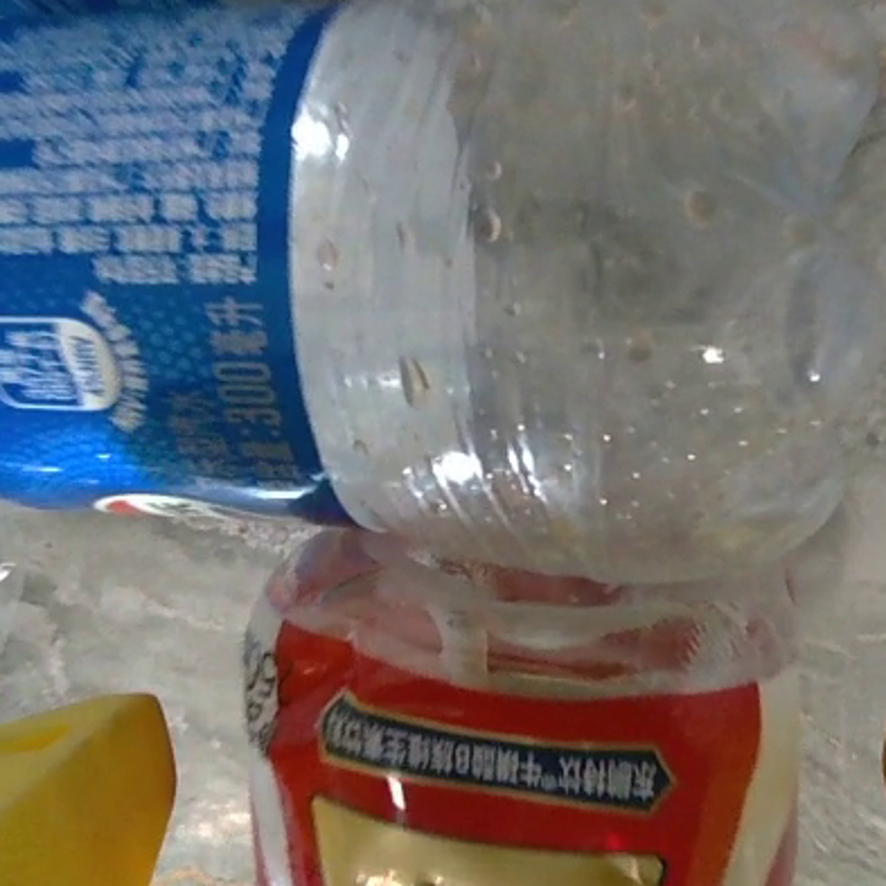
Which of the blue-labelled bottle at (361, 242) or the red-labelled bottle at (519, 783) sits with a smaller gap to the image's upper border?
the blue-labelled bottle
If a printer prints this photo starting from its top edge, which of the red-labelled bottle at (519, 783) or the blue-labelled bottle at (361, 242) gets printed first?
the blue-labelled bottle
